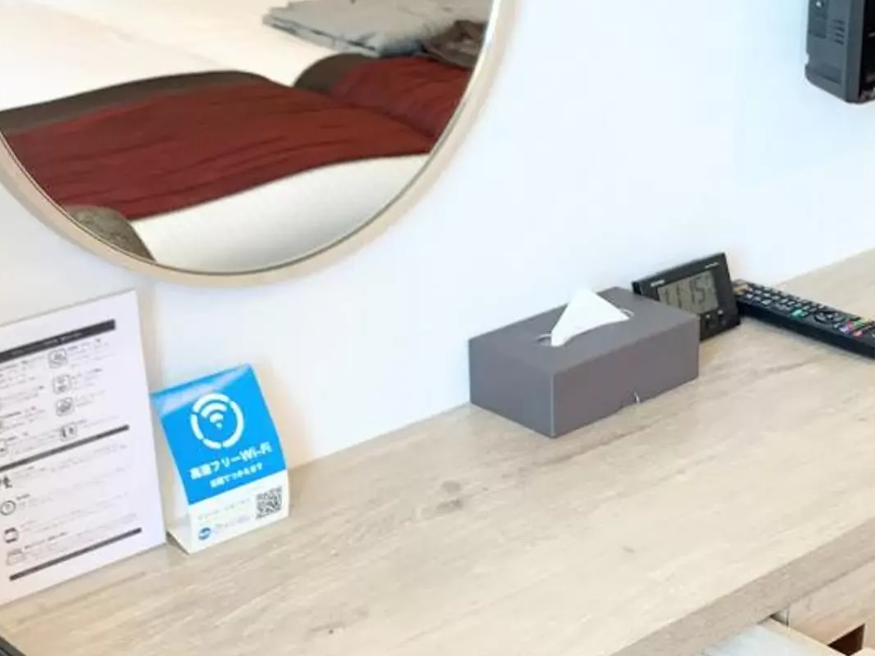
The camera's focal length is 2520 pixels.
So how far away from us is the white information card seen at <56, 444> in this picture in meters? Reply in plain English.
The white information card seen at <56, 444> sits 1.89 metres from the camera.
